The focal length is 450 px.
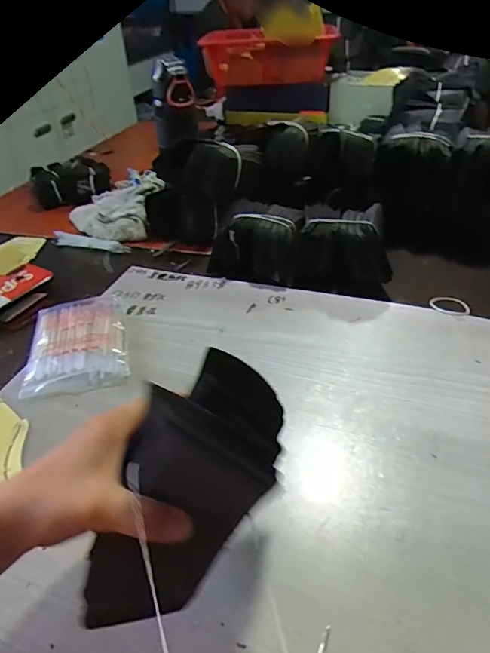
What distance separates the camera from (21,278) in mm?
651

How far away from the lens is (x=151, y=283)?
678 mm

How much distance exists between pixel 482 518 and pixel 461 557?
0.042 metres

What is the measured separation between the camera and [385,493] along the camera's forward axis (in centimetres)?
39.6

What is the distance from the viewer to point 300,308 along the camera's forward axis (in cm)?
62.2

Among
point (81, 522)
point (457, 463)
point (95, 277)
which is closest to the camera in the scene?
point (81, 522)

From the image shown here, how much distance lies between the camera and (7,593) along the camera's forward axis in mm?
347

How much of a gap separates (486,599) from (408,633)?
0.064 metres

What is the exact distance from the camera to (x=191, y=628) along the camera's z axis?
322 millimetres

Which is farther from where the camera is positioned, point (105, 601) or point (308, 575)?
point (308, 575)

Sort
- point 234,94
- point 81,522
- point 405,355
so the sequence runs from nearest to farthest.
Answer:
point 81,522 → point 405,355 → point 234,94

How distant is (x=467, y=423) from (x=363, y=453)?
114 millimetres

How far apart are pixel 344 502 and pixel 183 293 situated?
37.2 centimetres

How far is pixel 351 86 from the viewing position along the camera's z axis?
1.429 metres

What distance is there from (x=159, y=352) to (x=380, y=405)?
0.854 feet

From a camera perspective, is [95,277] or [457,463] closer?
[457,463]

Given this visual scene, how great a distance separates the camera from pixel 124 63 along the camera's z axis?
8.299 ft

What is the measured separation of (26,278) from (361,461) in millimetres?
525

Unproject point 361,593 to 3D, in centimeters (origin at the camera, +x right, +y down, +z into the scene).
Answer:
(8.6, 19.7, 33.5)

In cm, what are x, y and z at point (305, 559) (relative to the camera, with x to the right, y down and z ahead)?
(4.7, 18.1, 35.3)

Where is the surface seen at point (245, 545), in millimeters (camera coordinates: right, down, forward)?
(0, 174, 361)

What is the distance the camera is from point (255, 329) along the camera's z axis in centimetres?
59.7

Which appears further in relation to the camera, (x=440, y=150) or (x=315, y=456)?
(x=440, y=150)
